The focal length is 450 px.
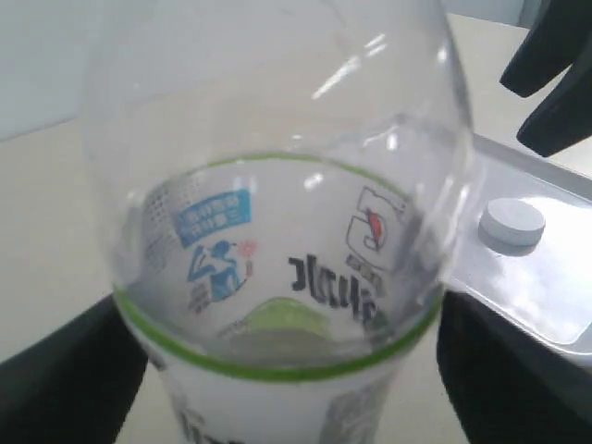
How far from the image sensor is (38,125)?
0.433 meters

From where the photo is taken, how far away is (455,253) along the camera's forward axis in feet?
1.001

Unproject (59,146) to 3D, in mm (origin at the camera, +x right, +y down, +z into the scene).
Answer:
(-208, -49, 408)

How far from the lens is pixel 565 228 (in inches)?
13.13

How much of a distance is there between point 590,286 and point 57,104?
46.0 cm

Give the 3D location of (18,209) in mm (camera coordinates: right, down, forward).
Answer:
(-197, 6, 330)

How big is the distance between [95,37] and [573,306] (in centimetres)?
44.1

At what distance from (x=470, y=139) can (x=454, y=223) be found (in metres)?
0.143

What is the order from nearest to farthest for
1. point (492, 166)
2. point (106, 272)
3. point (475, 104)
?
point (106, 272), point (492, 166), point (475, 104)

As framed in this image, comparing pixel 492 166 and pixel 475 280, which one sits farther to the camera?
pixel 492 166

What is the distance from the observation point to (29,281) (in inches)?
10.69

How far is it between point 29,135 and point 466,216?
38.9 cm

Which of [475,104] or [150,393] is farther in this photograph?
[475,104]

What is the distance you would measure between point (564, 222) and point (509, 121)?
0.558ft

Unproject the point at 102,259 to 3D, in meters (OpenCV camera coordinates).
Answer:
(-0.121, 0.037, 0.289)

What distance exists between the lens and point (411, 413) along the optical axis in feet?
0.693

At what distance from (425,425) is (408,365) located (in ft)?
0.103

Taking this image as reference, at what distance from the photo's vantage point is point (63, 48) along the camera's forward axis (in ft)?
1.363

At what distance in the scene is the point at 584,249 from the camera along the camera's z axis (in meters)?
0.315

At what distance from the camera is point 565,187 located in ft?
1.241

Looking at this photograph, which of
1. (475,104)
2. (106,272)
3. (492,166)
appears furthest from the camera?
(475,104)

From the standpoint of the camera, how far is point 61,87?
432 millimetres

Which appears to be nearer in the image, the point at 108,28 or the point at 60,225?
the point at 60,225
